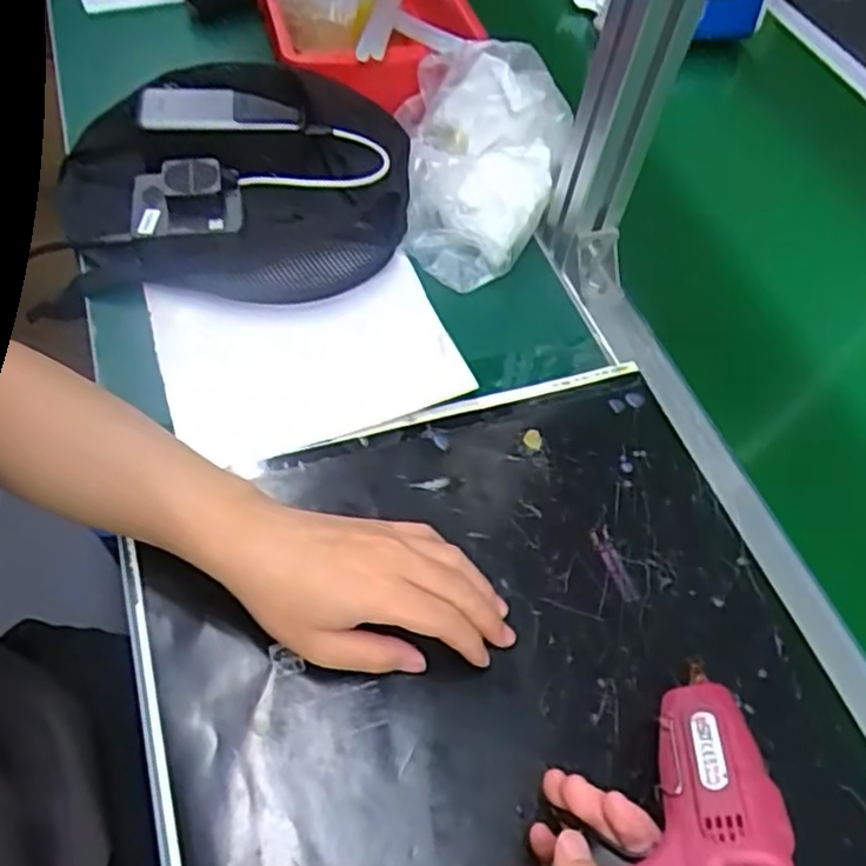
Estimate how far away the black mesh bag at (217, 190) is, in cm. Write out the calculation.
Endpoints: (30, 252), (407, 223)
Real size ≈ 30.2 cm
Apparent size = sqrt((407 - 30)^2 + (252 - 223)^2) = 378 px
Focal length ≈ 740 px
Depth = focal length * real size / apparent size = 740 * 30.2 / 378 = 59.1 cm
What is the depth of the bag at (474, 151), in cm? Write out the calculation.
Endpoints: (471, 41), (471, 292)
Real size ≈ 20.0 cm
Apparent size = 292 - 41 = 251 px
Depth = focal length * real size / apparent size = 740 * 20.0 / 251 = 59.0 cm
